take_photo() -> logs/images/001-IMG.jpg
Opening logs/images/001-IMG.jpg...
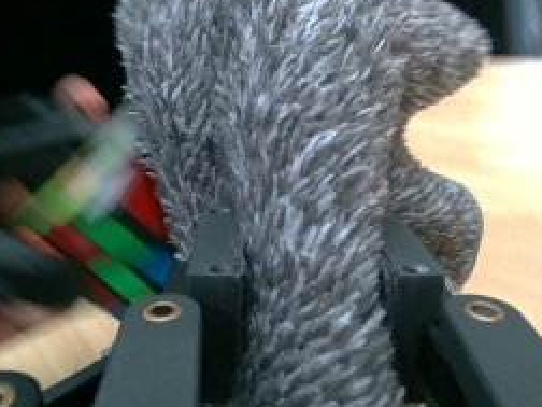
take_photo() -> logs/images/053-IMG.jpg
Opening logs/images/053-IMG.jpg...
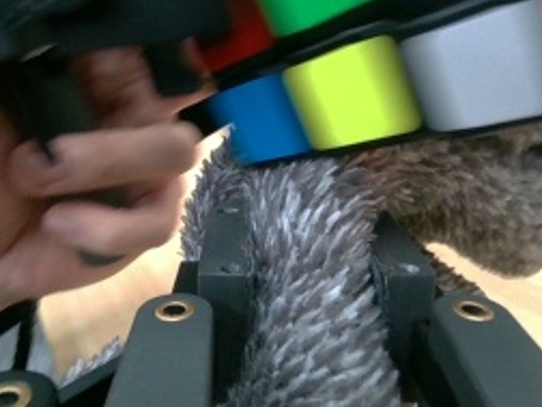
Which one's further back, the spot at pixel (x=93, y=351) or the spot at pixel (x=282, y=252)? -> The spot at pixel (x=93, y=351).
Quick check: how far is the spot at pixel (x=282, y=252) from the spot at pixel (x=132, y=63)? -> ~11.0 centimeters.
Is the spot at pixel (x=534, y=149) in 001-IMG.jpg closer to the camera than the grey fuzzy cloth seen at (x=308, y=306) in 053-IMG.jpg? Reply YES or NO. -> NO.
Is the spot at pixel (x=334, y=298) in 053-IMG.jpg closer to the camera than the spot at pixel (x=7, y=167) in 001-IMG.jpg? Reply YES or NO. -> YES.
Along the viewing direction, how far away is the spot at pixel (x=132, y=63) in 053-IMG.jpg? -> ~16.0 centimeters.
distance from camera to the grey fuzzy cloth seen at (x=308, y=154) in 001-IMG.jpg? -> ~8.0 centimeters.
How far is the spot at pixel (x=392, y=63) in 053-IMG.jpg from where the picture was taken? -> ~6.3 centimeters.
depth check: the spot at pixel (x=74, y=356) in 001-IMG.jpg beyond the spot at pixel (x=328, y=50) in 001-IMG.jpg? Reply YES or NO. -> YES.
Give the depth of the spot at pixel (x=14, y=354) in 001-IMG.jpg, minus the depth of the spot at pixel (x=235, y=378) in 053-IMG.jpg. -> 29.5 centimeters.
